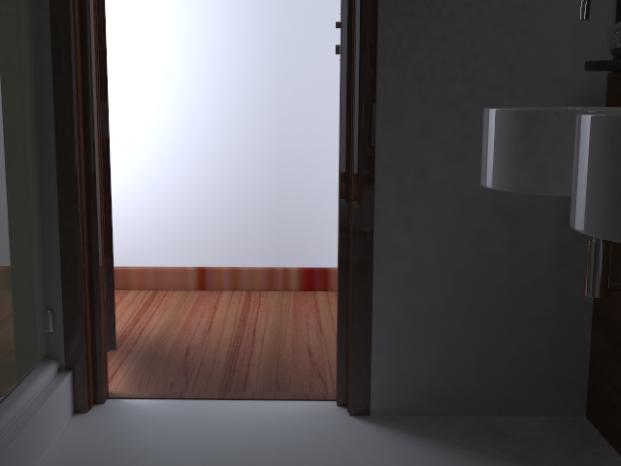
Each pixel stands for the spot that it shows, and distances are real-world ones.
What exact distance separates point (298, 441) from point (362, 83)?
0.96m

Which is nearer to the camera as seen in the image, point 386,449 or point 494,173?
point 494,173

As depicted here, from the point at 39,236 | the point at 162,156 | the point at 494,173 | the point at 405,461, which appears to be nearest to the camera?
the point at 494,173

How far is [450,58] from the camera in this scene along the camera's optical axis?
2295 millimetres

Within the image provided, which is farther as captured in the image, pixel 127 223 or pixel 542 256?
pixel 127 223

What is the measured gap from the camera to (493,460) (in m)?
2.16

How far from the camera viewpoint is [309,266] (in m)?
3.99

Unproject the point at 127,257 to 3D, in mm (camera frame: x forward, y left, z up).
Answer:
(3970, 852, -115)

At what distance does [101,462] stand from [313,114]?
2160mm

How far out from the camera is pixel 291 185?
393 cm

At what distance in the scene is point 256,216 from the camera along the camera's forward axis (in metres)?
3.95

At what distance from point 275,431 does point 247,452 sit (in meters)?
0.16

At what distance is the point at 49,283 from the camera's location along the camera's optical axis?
2.37 meters

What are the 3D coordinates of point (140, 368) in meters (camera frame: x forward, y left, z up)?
(2.83, 0.57, -0.45)

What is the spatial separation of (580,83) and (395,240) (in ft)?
2.08

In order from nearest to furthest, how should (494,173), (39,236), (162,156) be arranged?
(494,173)
(39,236)
(162,156)

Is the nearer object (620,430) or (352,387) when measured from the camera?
(620,430)

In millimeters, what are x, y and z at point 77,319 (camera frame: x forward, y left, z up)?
(2388, 656, -244)

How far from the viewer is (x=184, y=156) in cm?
390

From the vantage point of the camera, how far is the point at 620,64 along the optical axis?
206 centimetres

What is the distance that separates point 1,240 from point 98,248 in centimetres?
46

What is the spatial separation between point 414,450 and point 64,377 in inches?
38.2

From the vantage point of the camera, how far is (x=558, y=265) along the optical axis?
2.39m
